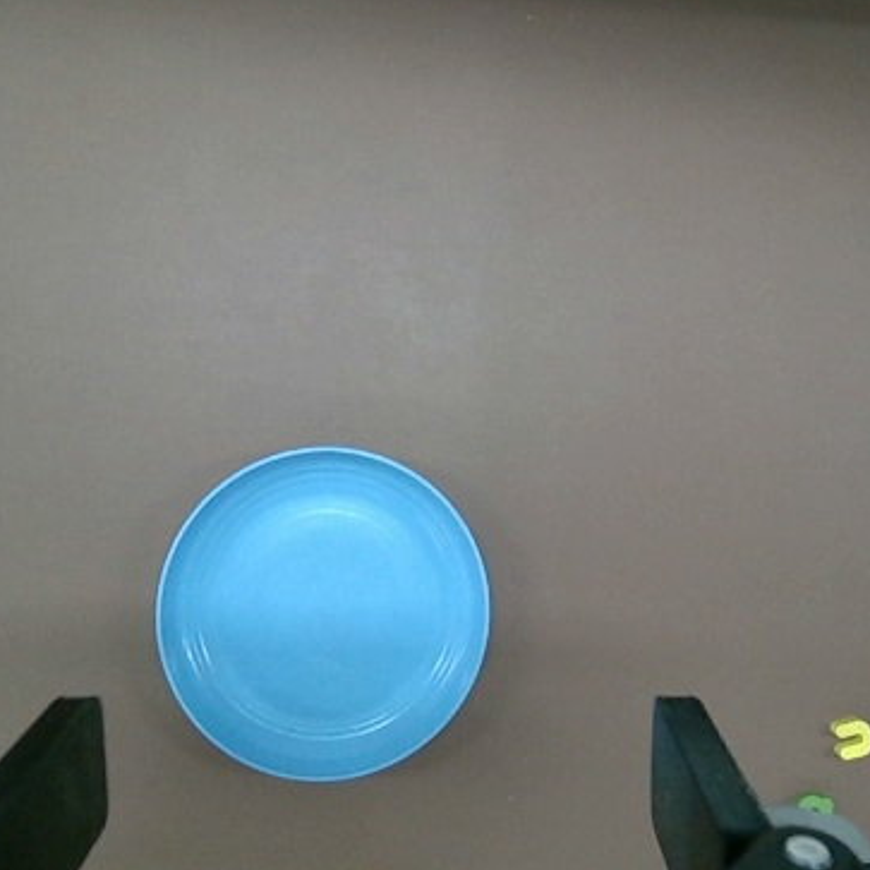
Q: How wide should I open the fingers to get around the blue plate? Roughly is fine.
A: 0.20 metres
